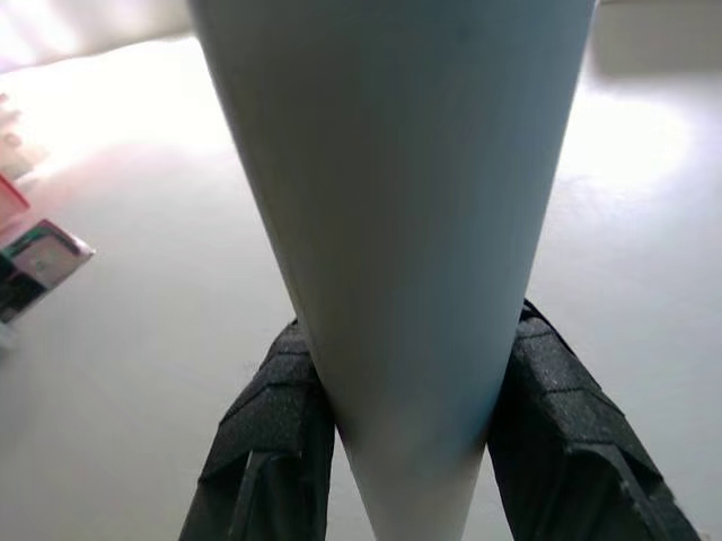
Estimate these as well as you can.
[INFO] point (375, 275) z distance from camera (millimeters): 52
[INFO] point (248, 414) depth (millimeters): 64
[INFO] point (291, 118) ↔ point (557, 366) distance (millimeters): 51
[INFO] real distance point (372, 397) to point (442, 493) (millimeters): 35
[INFO] point (420, 516) z distance from camera (millimeters): 91
